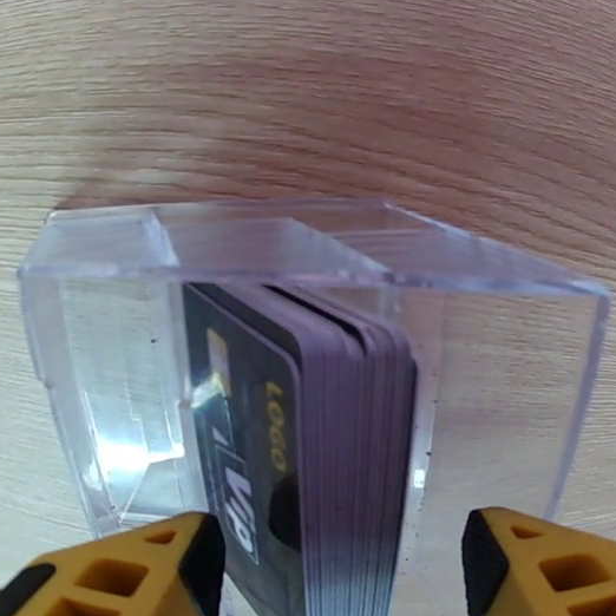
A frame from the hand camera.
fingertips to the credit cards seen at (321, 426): 3.4cm.
